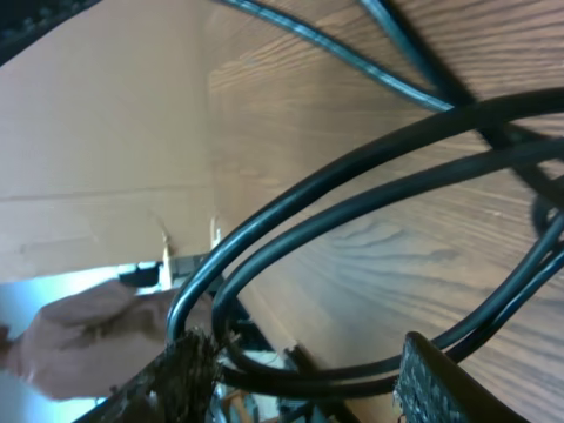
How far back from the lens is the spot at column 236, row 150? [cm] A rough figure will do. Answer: About 62 cm.
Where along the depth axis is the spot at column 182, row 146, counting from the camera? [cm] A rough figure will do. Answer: I'd estimate 77 cm.
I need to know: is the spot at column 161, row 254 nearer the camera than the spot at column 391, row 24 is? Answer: no
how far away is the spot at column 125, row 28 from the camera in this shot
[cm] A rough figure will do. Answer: About 70 cm.
